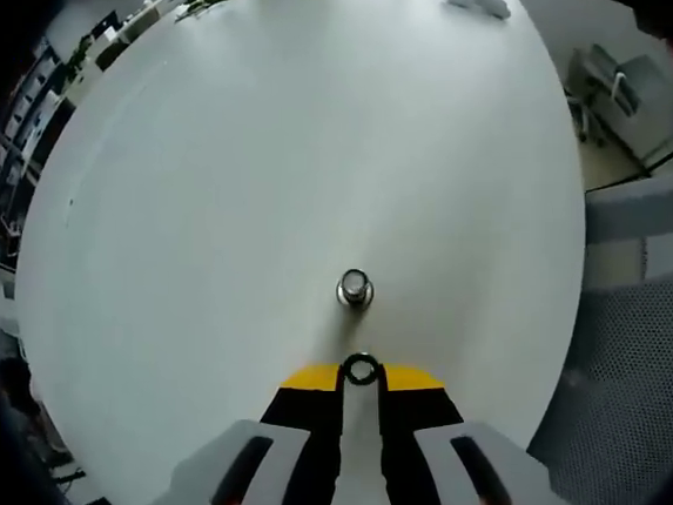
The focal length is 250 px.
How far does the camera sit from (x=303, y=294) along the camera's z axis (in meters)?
0.144

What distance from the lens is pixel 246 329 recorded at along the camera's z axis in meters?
0.142

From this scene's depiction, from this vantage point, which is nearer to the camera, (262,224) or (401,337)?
(401,337)

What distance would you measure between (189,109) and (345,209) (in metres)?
0.207

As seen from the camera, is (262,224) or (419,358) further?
(262,224)

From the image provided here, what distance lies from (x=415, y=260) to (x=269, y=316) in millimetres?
93

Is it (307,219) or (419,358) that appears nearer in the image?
(419,358)

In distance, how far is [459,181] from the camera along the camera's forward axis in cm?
15.0

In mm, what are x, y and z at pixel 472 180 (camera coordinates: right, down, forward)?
(94, -51, 150)

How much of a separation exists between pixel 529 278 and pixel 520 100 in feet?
0.612

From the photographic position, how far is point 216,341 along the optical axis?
0.466 feet

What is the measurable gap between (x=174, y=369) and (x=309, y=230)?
143mm

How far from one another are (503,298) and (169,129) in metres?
0.327

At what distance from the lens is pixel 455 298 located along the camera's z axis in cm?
13.5

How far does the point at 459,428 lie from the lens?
0.173 ft

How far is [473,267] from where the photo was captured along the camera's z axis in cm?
13.7

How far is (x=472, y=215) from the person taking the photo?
14.5 cm

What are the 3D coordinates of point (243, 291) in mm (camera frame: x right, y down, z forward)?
(-58, 24, 147)

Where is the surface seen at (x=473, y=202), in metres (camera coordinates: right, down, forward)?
(0.091, -0.034, 0.146)

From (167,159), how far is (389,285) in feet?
0.726

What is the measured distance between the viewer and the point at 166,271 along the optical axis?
0.156m
